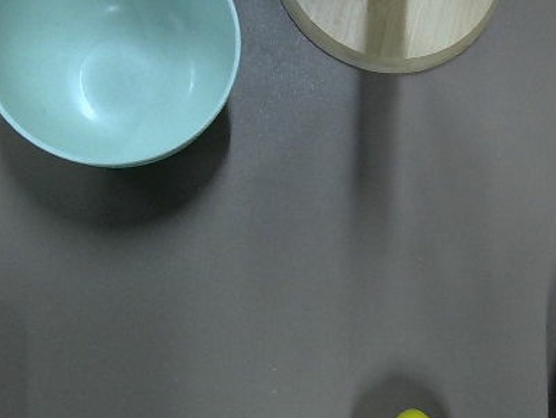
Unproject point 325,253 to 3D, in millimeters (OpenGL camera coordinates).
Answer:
(29, -27, -388)

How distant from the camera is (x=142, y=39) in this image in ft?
1.29

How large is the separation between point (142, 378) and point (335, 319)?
0.12 m

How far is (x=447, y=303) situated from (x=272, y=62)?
0.18m

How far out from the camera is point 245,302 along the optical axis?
0.38m

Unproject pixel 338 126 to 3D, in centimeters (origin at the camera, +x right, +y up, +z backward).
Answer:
(3.7, 5.1, -40.4)

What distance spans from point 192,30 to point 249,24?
4.6 cm

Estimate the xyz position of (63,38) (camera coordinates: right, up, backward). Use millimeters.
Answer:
(-122, 97, -382)

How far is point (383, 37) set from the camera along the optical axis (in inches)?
15.99

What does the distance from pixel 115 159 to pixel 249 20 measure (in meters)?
0.13

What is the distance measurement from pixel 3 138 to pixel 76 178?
49 millimetres

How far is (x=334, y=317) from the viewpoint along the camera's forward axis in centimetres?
38.1

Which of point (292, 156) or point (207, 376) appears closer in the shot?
point (207, 376)

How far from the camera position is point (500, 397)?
1.243 ft

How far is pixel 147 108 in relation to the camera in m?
0.39

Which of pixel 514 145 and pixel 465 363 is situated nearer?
pixel 465 363

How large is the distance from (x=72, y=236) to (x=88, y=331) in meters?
0.06

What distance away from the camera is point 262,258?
38.5cm

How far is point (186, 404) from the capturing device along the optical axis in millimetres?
366

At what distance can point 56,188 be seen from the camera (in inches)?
15.13

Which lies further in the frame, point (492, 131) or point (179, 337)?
point (492, 131)
